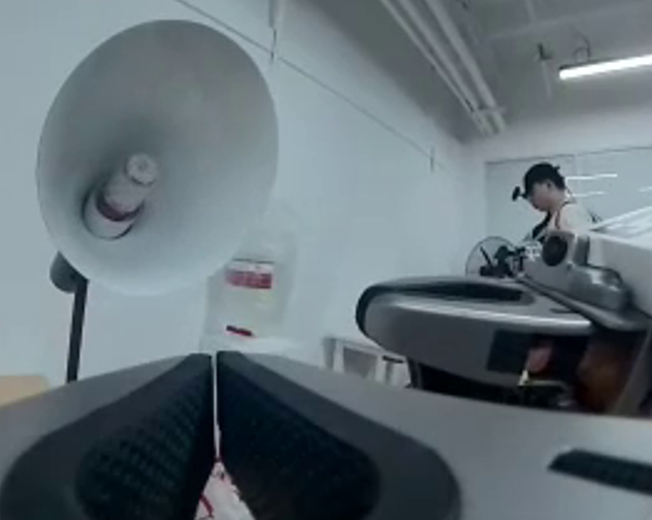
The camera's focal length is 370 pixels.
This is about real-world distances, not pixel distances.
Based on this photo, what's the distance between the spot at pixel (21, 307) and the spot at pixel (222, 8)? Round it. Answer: ~1.4 m.
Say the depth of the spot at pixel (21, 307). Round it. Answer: ~0.8 m.
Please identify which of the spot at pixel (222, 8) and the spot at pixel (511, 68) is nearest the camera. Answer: The spot at pixel (222, 8).
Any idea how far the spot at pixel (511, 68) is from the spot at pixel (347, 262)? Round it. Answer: ~3.7 m.
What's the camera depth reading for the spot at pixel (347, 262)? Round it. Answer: ~2.3 m.
